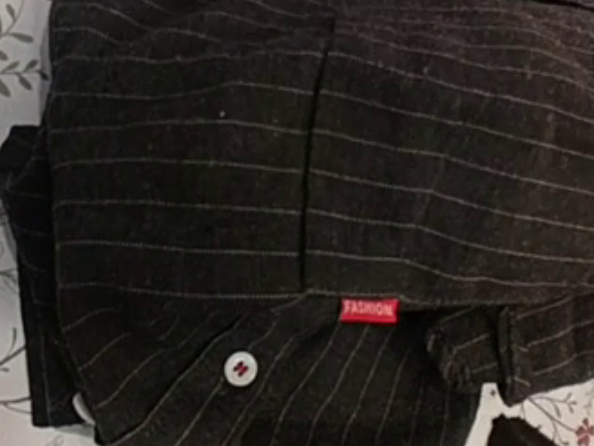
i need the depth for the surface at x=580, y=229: 18 centimetres
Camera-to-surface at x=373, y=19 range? 18 centimetres
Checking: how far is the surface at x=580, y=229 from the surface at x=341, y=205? 8 centimetres
